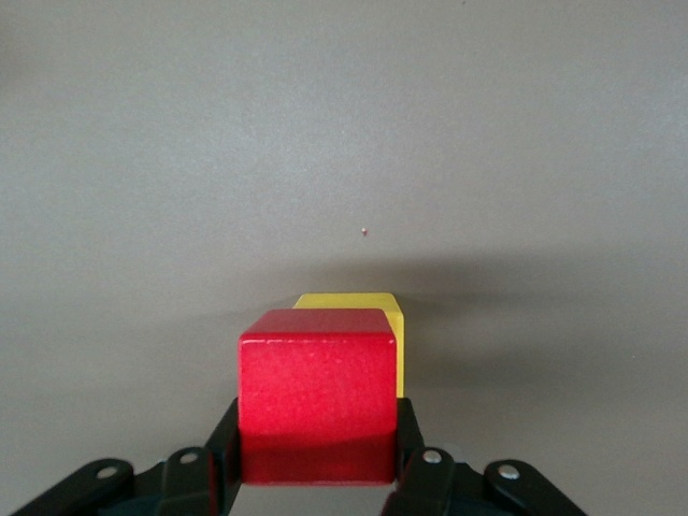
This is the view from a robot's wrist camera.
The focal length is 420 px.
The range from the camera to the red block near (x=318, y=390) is 5 in.
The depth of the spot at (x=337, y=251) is 9 in.
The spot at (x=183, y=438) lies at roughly 9 in from the camera.
